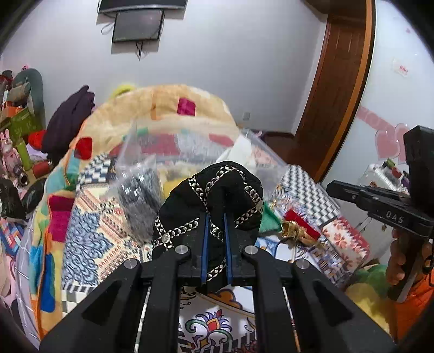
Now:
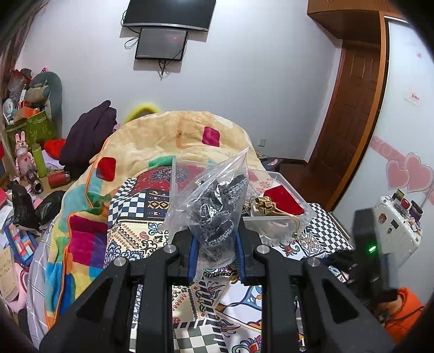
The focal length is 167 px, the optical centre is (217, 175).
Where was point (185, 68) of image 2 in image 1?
[163, 47]
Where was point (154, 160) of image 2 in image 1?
[128, 134]
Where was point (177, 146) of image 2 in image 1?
[151, 119]
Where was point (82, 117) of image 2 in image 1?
[61, 105]
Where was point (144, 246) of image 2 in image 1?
[101, 207]
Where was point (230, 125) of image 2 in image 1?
[207, 96]
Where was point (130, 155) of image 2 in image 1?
[106, 132]
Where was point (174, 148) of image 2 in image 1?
[149, 121]
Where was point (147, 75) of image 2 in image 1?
[125, 57]
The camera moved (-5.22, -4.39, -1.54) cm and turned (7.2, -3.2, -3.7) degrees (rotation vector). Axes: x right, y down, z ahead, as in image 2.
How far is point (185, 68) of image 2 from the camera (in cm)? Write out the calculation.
Same point in image 1: (163, 47)
Lens distortion: too large to triangulate
Depth ≈ 119.6 cm
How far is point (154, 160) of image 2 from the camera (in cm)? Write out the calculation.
Same point in image 1: (128, 134)
Lens distortion: too large to triangulate
Depth ≈ 55.2 cm
